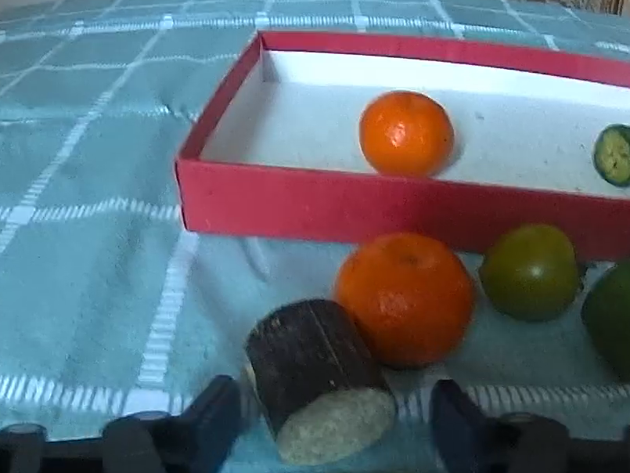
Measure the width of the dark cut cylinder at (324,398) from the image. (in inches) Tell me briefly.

Best guess: 1.2 inches.

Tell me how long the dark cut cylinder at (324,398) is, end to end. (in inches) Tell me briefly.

1.7 inches or so.

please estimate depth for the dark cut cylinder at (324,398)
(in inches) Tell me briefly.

About 5.3 inches.

